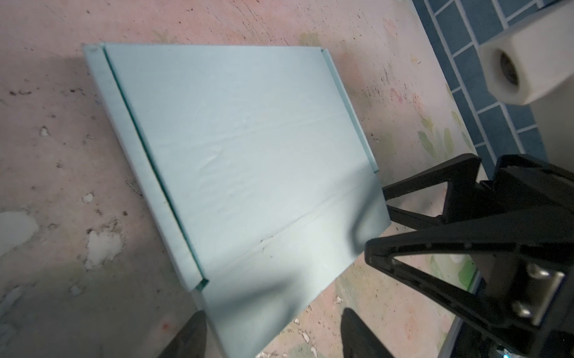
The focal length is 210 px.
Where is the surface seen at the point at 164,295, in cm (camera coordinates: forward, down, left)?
(10.6, 5.9, 6.6)

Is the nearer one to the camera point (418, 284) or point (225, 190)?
point (225, 190)

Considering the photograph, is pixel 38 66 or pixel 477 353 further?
pixel 477 353

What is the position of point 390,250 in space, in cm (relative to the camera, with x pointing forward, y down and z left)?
(12.8, 4.1, -6.1)

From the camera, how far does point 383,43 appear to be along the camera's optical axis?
0.352 m

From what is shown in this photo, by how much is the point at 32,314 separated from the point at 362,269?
8.40 inches

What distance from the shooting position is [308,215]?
12.6cm

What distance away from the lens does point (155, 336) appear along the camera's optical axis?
0.099 metres

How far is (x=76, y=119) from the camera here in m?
0.108

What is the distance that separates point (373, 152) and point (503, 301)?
0.571ft

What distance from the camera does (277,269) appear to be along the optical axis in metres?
0.105

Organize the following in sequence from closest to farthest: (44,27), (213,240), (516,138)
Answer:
(213,240), (44,27), (516,138)

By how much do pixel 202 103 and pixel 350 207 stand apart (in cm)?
11.1

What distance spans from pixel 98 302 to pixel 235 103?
0.379ft

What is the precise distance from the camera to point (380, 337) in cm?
18.5

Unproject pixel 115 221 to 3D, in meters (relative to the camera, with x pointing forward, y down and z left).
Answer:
(0.104, 0.021, 0.090)

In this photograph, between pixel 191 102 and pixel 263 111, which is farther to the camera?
pixel 263 111

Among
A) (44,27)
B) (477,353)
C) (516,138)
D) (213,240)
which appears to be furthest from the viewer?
(516,138)

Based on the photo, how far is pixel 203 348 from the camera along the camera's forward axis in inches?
3.09

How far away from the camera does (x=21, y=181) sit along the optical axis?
0.089 meters

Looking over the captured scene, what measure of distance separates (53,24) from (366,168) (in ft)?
0.692

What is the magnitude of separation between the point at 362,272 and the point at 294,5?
0.268m

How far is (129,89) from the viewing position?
88 mm
